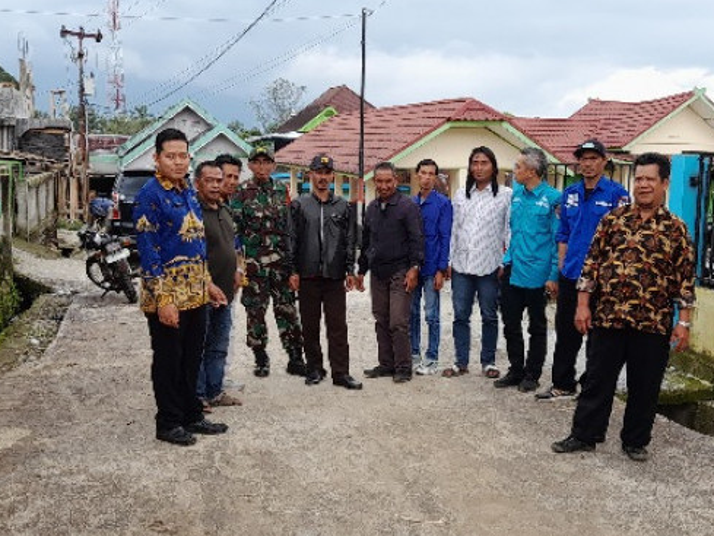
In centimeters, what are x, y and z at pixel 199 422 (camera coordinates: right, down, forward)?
(-102, 101, 600)

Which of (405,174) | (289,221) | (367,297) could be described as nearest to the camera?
(289,221)

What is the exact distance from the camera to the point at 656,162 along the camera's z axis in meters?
5.26

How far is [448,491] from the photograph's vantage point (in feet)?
16.1

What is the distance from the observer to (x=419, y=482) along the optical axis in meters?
5.06

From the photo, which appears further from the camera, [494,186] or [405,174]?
[405,174]

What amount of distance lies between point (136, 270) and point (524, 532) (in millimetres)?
11186

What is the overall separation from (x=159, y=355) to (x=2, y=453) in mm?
1053

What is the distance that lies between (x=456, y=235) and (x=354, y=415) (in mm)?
1900

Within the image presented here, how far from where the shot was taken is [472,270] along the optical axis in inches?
291

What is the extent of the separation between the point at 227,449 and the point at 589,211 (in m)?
2.96

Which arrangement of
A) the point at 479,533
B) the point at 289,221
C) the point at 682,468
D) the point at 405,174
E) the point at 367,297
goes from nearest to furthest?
the point at 479,533, the point at 682,468, the point at 289,221, the point at 367,297, the point at 405,174

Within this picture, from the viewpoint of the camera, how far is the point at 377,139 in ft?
70.6

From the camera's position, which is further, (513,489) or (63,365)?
(63,365)

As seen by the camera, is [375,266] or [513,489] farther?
[375,266]

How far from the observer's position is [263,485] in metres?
5.01

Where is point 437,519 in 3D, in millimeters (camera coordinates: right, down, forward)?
(399, 1249, 4517)

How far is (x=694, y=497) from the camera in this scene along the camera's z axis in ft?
15.9

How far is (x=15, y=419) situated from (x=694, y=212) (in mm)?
5458

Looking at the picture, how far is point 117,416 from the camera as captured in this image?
6.38m

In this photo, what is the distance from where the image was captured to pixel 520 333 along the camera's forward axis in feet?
23.8

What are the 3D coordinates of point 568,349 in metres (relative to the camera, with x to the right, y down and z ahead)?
(1.59, 0.61, 6.79)

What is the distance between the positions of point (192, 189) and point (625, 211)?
8.66 feet
